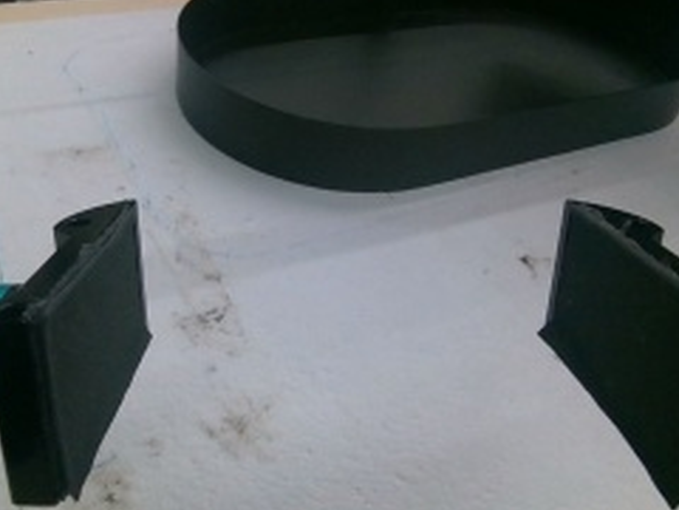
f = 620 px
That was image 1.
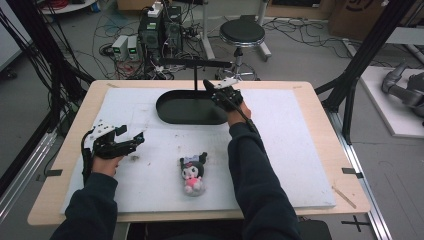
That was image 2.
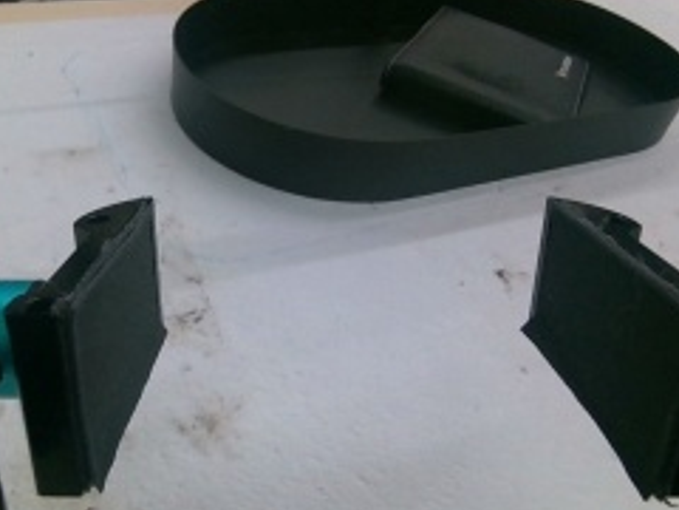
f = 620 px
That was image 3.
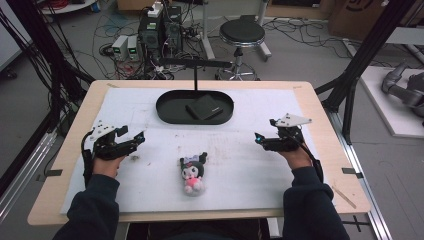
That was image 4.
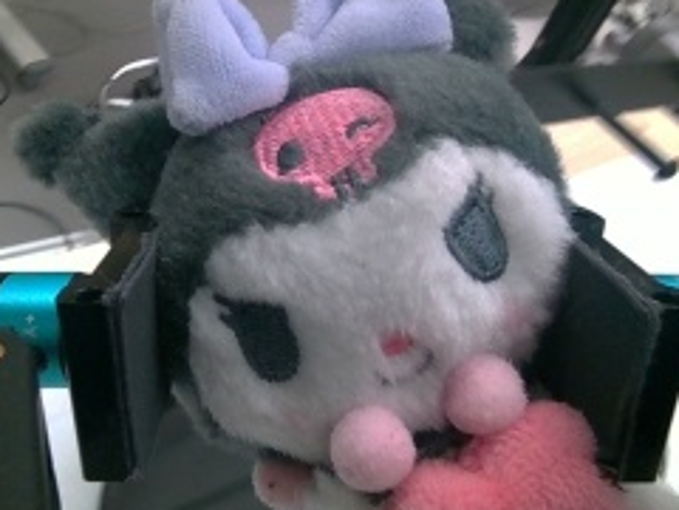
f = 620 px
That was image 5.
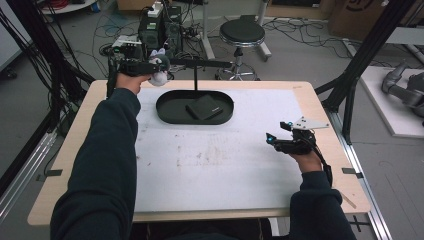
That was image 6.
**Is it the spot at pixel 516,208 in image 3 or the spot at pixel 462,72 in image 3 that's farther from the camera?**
the spot at pixel 462,72 in image 3

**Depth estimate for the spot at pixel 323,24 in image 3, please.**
About 0.355 metres.

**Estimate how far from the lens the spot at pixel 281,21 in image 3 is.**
Estimated at 0.341 metres.

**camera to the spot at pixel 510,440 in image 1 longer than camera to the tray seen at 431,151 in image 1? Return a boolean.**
false

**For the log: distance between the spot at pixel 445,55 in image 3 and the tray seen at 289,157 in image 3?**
The distance is about 0.141 metres.

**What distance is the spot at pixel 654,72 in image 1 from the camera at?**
Looks like 0.370 metres.

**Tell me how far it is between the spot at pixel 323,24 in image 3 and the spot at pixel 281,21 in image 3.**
0.028 metres or so.

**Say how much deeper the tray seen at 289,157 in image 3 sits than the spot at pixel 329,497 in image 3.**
The tray seen at 289,157 in image 3 is 0.078 metres farther back.

